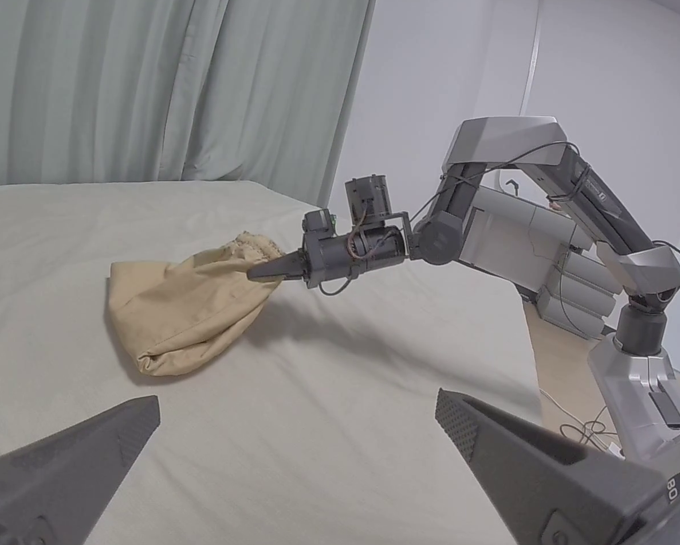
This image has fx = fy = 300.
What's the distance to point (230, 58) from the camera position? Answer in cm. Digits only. 111.4
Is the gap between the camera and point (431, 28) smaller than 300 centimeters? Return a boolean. true
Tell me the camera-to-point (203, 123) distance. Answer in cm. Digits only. 120.2
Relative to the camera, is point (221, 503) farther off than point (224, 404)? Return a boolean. false
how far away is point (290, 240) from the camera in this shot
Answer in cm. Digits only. 84.5
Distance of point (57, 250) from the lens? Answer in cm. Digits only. 40.7
